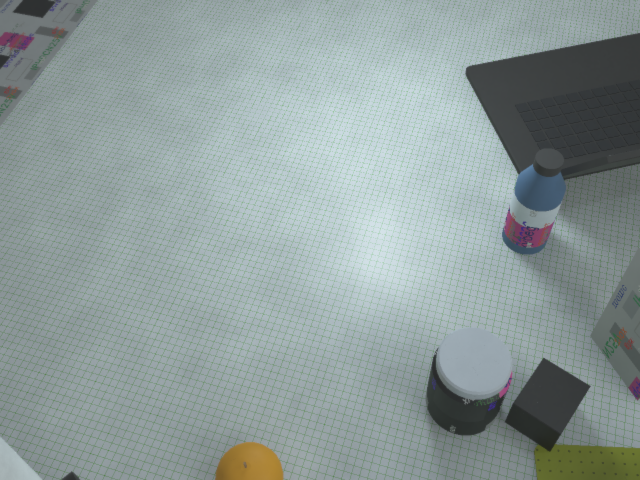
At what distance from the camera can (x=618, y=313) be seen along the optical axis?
0.754 metres

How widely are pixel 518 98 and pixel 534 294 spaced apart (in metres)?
0.315

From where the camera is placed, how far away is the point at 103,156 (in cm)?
101.0

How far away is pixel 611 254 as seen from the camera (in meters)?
0.887

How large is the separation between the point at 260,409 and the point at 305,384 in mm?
55

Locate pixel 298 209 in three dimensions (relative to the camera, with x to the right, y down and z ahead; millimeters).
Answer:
(-28, -39, 944)

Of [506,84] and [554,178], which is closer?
[554,178]

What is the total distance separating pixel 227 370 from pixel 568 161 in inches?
20.23

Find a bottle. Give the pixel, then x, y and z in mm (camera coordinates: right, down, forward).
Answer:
(535, 203), at (238, -40, 814)

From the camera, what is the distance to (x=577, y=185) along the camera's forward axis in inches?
37.45

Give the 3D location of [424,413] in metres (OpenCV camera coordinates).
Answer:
(0.110, 0.183, 0.777)

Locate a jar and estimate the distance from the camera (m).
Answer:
(468, 381), 0.687 m

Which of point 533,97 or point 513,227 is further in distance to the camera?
point 533,97

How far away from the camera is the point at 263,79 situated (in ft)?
3.575

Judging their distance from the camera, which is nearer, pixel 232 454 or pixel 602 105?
pixel 232 454

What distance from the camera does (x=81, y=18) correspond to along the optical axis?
2286 mm

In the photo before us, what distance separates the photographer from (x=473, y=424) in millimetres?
732

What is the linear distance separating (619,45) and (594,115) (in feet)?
0.523

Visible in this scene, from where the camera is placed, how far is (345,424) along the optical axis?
30.44 inches
